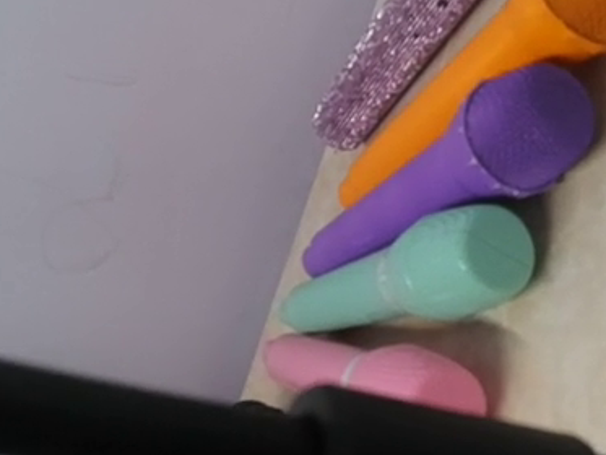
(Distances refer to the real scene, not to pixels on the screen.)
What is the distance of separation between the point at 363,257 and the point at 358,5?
27.5 centimetres

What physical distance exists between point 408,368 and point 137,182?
0.342 meters

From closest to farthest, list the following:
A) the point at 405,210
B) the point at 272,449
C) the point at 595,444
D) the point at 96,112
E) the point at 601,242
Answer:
the point at 272,449 < the point at 595,444 < the point at 601,242 < the point at 405,210 < the point at 96,112

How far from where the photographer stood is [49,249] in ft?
1.958

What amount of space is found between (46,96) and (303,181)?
0.661ft

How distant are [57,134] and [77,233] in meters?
0.073

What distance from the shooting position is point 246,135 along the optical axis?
24.42 inches

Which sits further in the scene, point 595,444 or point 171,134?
point 171,134

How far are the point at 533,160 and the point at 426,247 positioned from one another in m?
0.055

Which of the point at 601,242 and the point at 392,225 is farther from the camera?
the point at 392,225

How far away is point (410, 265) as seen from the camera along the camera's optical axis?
0.331 m

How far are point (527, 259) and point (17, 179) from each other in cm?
39.9

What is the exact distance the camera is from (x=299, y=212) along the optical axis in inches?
25.35

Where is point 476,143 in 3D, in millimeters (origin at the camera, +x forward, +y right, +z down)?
(304, 65, -31)

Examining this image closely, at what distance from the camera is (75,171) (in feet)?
1.940

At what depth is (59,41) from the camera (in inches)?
22.41

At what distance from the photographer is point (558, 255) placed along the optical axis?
1.022 feet

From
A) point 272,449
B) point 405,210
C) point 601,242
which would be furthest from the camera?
point 405,210

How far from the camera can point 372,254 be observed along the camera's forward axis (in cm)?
38.1

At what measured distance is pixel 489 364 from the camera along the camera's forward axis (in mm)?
333

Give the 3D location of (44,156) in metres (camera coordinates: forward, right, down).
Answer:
(0.583, -0.185, -0.051)

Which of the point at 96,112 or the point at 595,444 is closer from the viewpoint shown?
the point at 595,444

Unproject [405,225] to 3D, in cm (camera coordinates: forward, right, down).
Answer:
(37.1, 4.6, -0.1)
